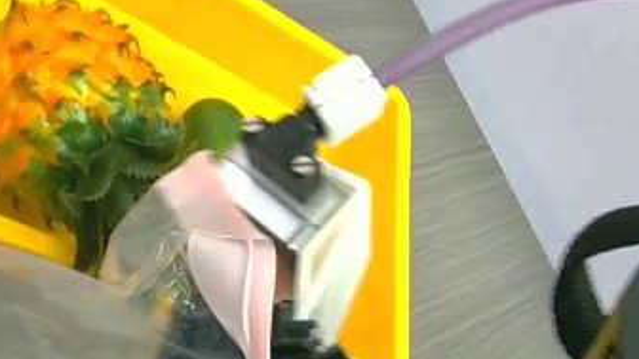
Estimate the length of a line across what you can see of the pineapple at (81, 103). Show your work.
Actual span ≈ 9.2 cm
Opposite edges: (0, 185), (137, 48)
Span in pixels = √((137 − 0)² + (185 − 48)²) = 194 px
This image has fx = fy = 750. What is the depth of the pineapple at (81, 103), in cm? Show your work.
Depth = focal length × actual span ÷ span in pixels = 750 × 9.2 ÷ 194 = 35.6 cm
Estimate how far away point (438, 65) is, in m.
0.736
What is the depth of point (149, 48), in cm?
50.6
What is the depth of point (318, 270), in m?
0.206
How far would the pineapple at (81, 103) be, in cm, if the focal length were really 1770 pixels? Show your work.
Depth = focal length × actual span ÷ span in pixels = 1770 × 9.2 ÷ 194 = 83.9 cm
